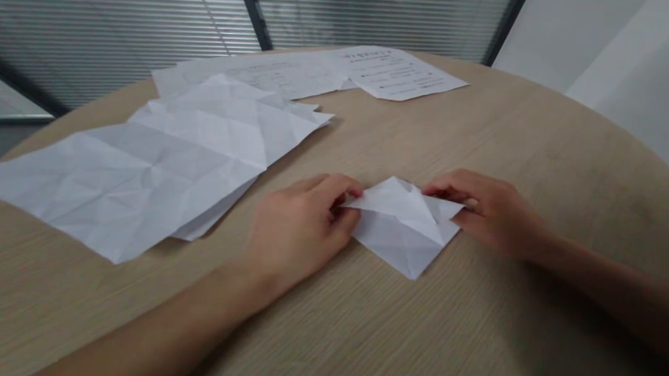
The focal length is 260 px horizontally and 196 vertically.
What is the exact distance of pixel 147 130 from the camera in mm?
359

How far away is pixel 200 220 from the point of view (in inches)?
10.88

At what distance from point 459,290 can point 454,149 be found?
0.23 metres

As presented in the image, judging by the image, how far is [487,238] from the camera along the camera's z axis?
212mm

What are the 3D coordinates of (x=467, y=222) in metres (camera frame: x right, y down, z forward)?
(0.120, 0.043, 0.223)

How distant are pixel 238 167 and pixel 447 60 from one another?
0.58 meters

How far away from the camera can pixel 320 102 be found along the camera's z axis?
1.367 feet

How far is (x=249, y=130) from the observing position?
33.3 cm

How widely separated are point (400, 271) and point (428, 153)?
20.0 centimetres

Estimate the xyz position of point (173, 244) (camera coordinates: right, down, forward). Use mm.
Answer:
(-138, 64, 277)

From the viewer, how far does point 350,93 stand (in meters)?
0.43

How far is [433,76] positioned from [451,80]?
1.56 inches

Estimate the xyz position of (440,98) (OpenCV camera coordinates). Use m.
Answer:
(0.189, -0.212, 0.417)

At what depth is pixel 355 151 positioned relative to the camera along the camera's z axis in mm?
338

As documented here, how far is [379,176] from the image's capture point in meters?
0.31

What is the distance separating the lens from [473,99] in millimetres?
410
